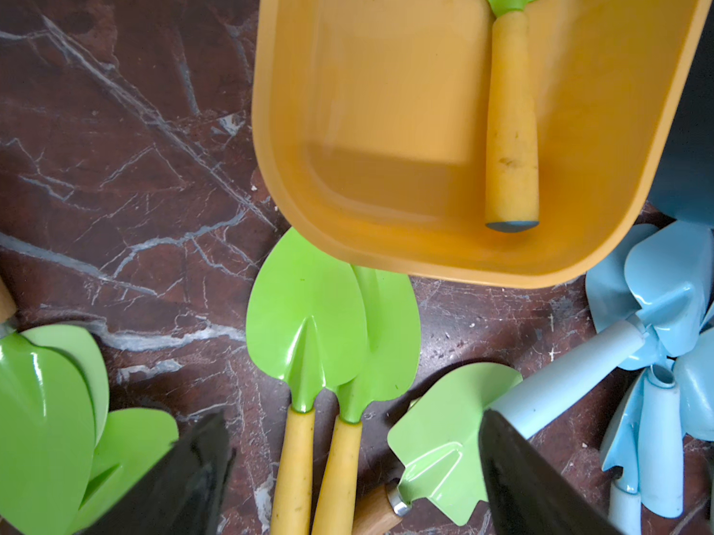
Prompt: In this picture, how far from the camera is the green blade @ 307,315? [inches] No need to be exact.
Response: Estimated at 7 in.

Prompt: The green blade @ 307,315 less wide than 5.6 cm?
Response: nope

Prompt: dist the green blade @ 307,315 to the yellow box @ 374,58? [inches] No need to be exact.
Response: That's roughly 5 in.

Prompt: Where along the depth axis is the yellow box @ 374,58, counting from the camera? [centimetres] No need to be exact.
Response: That's 17 cm.

